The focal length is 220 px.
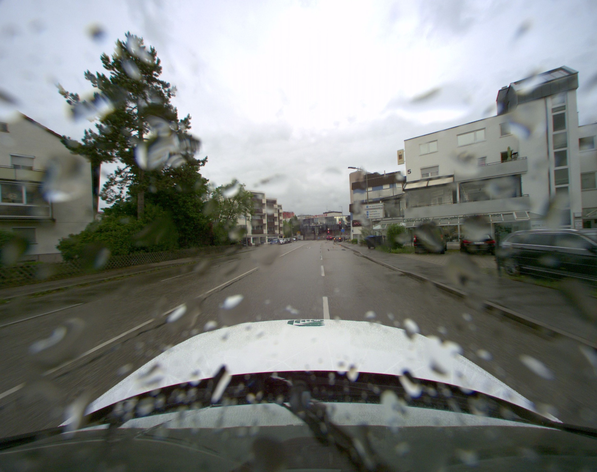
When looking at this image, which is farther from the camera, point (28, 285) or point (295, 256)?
point (295, 256)

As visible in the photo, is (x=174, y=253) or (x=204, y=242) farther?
(x=204, y=242)

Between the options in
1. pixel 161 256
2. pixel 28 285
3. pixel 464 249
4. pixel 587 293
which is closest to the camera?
pixel 587 293

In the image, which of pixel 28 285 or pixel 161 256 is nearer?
pixel 28 285

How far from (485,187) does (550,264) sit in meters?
21.6

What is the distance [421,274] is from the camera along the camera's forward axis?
7650mm

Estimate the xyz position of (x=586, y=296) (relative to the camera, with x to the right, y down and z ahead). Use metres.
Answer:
(5.57, 1.20, 4.39)

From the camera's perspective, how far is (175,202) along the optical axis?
19346mm

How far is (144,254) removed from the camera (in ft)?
50.4

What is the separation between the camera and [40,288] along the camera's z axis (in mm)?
8095

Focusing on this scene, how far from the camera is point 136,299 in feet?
20.2

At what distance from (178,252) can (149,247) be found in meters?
3.14

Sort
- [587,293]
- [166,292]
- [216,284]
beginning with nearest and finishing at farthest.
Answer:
[587,293], [166,292], [216,284]

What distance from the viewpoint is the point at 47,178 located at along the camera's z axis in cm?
1680

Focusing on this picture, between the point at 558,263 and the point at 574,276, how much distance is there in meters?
0.36

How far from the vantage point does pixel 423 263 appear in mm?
10786

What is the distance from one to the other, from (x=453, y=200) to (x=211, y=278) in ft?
82.3

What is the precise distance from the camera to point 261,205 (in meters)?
62.8

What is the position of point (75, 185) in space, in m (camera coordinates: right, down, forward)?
(-18.96, -4.09, 18.65)

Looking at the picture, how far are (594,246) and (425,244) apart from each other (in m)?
11.6

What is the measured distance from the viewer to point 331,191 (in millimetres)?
23871

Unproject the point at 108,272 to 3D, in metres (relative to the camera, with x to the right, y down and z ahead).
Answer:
(-10.88, 2.09, 12.49)

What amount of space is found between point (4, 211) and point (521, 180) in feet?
136
